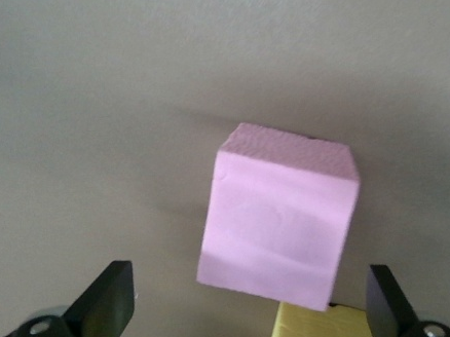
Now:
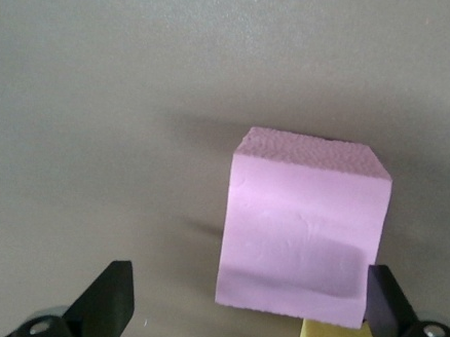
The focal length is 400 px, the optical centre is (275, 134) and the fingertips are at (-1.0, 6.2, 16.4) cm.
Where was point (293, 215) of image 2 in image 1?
[269, 208]
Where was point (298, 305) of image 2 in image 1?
[271, 288]
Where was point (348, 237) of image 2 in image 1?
[318, 231]
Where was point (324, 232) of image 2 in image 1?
[296, 225]
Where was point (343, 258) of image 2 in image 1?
[312, 248]
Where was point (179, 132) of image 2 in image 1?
[173, 123]
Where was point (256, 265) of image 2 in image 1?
[234, 251]
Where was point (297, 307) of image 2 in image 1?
[270, 290]
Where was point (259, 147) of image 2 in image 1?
[242, 144]
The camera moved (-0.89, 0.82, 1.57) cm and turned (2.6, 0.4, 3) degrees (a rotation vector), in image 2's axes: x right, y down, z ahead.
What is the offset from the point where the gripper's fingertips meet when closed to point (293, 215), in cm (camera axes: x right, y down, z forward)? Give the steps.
Match in image 1: (269, 208)
Lens distortion: small, but the parallax is too slight for a reliable depth
Depth by eye ≈ 15.3 cm
Right of the camera = (x − centre x) × depth / focal length = (293 − 275) × 15.3 / 400 = 0.7 cm
Down from the camera = (y − centre y) × depth / focal length = (215 − 134) × 15.3 / 400 = 3.1 cm
From the fingertips = (right, down, depth) − fingertips = (0.7, 3.1, 15.3) − (-1.0, 6.2, 16.4) = (1.7, -3.1, -1.1) cm
Would the fingertips close on that exact spot? no
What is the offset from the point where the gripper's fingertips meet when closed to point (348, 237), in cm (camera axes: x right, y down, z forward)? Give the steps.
Match in image 1: (318, 231)
Lens distortion: small
With the camera's turn undone = (318, 231) rotated by (-2.6, -0.4, -3) degrees = (321, 248)
Shift in x = 321 − 348 = -27 px
Pixels from centre = 321 − 275 = 46 px
Depth = (focal length × move right − pixels from centre × move ahead) / shift = (400 × (-0.89) − 46 × 1.57) / (-27) = (-356 − 72.22) / (-27) = -428.22 / (-27) = 15.9 cm
Right of the camera = (x − centre x) × depth / focal length = (348 − 275) × 15.9 / 400 = 2.9 cm
Down from the camera = (y − centre y) × depth / focal length = (237 − 134) × 15.9 / 400 = 4.1 cm
From the fingertips = (right, down, depth) − fingertips = (2.9, 4.1, 15.9) − (-1.0, 6.2, 16.4) = (3.9, -2.1, -0.5) cm
Would the fingertips close on that exact spot? no
